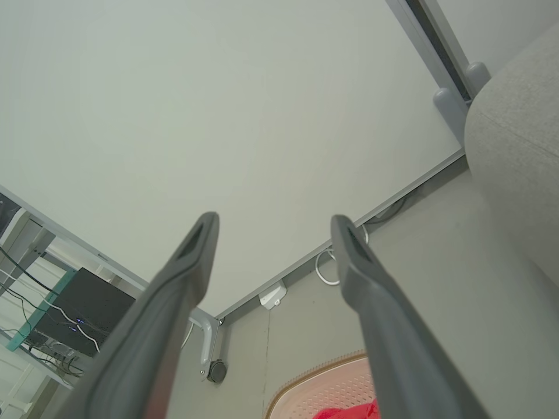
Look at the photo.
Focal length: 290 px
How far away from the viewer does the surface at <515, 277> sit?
19.6 inches.
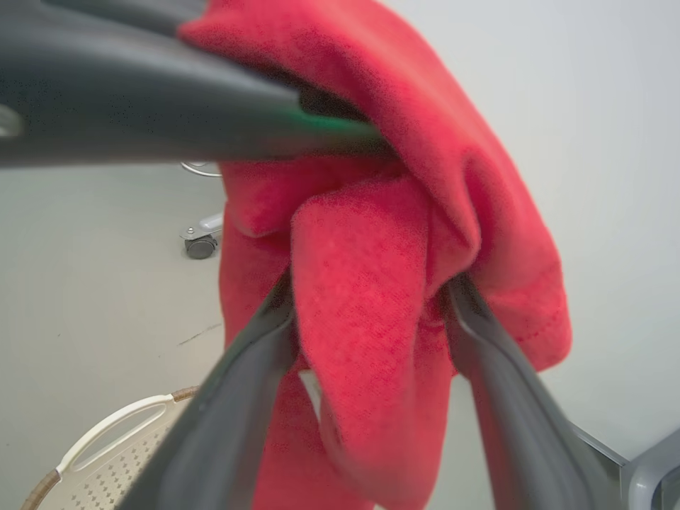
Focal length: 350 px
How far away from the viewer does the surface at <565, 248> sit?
19.0 inches.
